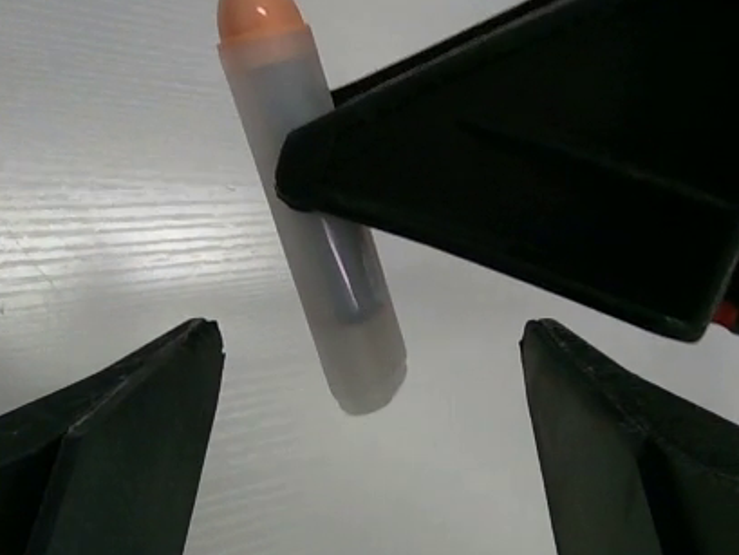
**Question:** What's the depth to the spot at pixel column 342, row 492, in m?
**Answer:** 0.275

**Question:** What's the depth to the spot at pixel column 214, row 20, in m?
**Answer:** 0.302

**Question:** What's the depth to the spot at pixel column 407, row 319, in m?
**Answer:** 0.320

